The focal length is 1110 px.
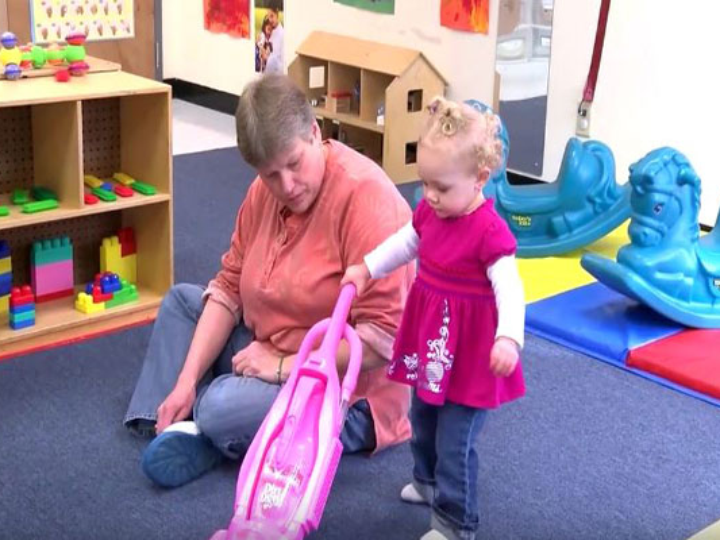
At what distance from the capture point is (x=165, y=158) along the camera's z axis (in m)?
3.42

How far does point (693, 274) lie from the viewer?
11.0 ft

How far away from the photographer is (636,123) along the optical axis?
175 inches

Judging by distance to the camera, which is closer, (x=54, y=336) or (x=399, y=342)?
(x=399, y=342)

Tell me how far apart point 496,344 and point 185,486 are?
89 cm

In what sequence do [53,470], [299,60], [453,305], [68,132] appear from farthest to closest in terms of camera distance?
[299,60] > [68,132] > [53,470] > [453,305]

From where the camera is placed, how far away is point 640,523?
93.2 inches

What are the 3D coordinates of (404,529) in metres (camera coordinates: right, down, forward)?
(0.09, 0.54, 2.31)

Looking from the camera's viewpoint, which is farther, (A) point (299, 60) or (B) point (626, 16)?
(A) point (299, 60)

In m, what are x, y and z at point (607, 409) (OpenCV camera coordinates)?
(0.65, 0.37, 2.92)

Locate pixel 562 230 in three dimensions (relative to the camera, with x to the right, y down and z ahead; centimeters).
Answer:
(73, -14, 400)

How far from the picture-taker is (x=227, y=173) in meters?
5.23

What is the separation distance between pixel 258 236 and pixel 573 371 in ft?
3.65

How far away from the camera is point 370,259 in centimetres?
216

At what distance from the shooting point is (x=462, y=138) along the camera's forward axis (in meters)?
1.95

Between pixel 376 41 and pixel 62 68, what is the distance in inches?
95.7

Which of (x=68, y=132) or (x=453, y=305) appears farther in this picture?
(x=68, y=132)

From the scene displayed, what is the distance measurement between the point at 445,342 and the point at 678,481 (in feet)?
2.73

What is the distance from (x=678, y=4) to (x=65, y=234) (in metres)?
2.41

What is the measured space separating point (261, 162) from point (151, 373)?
74 cm

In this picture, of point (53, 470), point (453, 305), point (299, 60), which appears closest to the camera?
point (453, 305)

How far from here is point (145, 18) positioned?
6661 millimetres

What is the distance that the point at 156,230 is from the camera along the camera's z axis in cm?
352
